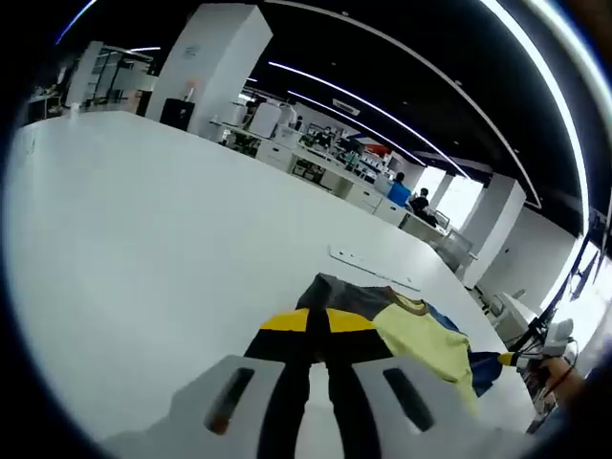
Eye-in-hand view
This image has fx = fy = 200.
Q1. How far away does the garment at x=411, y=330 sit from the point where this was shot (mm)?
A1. about 311 millimetres

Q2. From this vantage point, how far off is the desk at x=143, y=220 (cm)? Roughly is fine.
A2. about 24 centimetres

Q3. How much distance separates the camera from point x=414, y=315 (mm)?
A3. about 362 millimetres

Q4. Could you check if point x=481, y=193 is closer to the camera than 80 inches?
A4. no

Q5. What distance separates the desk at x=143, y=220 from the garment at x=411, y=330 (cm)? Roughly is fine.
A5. about 51 centimetres

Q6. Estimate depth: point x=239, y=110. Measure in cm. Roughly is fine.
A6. about 200 centimetres

